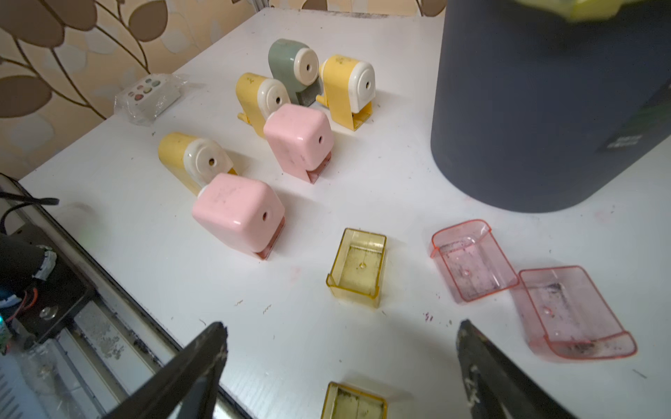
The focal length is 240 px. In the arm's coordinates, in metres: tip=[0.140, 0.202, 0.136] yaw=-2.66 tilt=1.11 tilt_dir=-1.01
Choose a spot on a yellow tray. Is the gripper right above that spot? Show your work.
Yellow tray: at (353, 402)
Spot straight below the gripper: (368, 367)
Error right in the picture ≈ -0.013 m
Error up in the picture ≈ -0.023 m
Picture right, in the arm's axes = (cos(yaw), sin(yaw)) = (cos(-2.66), sin(-2.66)) = (-0.886, -0.463)
Picture up, in the arm's axes = (-sin(yaw), cos(yaw)) = (0.463, -0.886)
Move = error right × picture right + error up × picture up = -0.013 × (-0.886, -0.463) + (-0.023) × (0.463, -0.886) = (0.001, 0.026) m
Goal = tip + move = (0.140, 0.202) + (0.001, 0.026) = (0.141, 0.228) m
Length of the move = √(0.001² + 0.026²) = 0.026 m
Lined up (within 0.02 m)? 0.026 ≥ 0.02, so no
